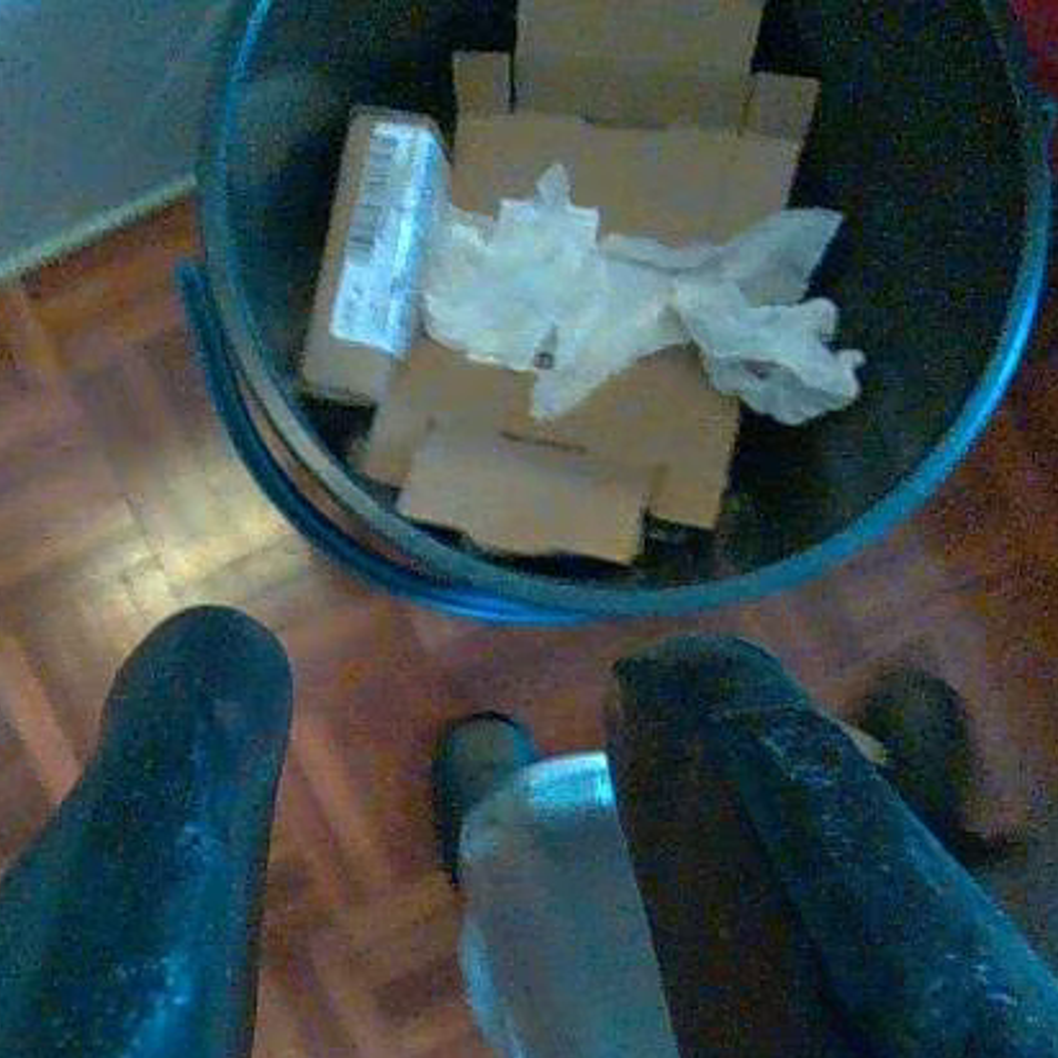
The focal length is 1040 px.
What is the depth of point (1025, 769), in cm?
63.4
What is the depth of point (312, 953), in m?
0.661
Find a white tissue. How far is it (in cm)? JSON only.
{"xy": [527, 294], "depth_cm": 48.6}
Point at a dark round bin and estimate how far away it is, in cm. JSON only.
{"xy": [938, 345], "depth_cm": 38.8}
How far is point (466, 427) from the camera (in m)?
0.481
